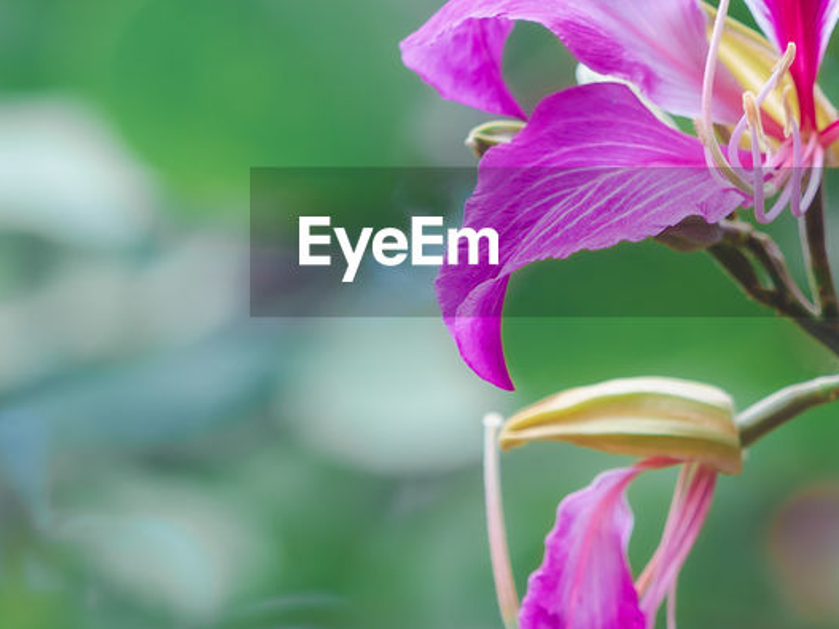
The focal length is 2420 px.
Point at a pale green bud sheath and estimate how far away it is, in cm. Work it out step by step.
Position in the image: (636, 421)
Opposite edges: (510, 418), (737, 425)
Span in the image = sqrt((737 - 510)^2 + (425 - 418)^2) = 227 px
True span: about 2.7 cm
Distance = focal length * true span / span in the image = 2420 * 2.7 / 227 = 28.8 cm
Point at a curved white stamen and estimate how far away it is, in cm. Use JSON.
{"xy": [714, 66], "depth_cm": 29.5}
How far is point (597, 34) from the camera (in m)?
0.282
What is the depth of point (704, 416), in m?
0.287
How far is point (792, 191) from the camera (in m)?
0.293
